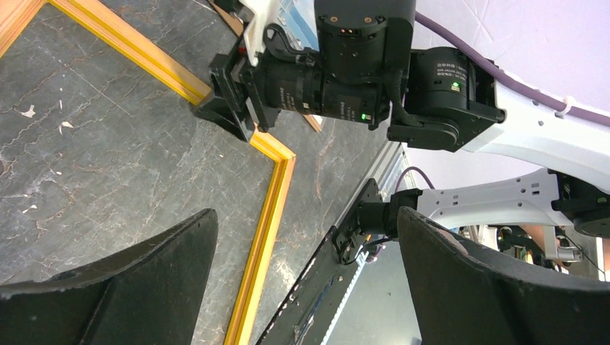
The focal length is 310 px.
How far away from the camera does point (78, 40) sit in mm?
276

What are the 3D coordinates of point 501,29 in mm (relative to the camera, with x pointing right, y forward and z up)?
(372, 597, 279)

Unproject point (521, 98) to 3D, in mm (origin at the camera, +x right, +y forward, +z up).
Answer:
(177, 258, 63)

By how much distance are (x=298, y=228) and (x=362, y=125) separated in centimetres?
30.7

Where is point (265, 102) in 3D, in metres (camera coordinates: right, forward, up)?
(-0.043, 0.295, 0.068)

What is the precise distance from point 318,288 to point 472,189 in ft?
0.937

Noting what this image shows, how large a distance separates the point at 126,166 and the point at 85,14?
0.141m

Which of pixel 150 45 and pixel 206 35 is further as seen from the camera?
pixel 206 35

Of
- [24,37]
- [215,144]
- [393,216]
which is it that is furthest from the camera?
[393,216]

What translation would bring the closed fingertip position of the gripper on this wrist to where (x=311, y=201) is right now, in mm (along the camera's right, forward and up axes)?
(4, 370, -28)

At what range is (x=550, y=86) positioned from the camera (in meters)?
0.613

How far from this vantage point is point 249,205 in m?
0.416

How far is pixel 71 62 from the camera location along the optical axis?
0.890ft

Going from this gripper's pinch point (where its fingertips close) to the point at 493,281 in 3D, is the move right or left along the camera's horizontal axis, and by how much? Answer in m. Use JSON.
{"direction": "right", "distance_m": 0.044}

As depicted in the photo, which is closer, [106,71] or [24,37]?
[24,37]

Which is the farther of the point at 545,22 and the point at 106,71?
the point at 545,22

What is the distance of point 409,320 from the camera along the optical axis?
2.545 ft

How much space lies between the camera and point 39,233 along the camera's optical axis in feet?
0.805

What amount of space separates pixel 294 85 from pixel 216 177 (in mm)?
166

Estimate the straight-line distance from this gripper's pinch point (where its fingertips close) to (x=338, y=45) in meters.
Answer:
0.127

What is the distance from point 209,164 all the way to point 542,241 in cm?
97.9

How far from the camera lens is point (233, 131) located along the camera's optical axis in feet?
1.158

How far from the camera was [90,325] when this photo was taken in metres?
0.062

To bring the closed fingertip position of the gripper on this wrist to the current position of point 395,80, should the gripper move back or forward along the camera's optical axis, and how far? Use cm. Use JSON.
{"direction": "forward", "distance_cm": 8.6}

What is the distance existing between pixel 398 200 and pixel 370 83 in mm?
348

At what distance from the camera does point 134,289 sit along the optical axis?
7.8 cm

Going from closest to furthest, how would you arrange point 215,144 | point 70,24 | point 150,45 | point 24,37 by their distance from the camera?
point 24,37 < point 70,24 < point 150,45 < point 215,144
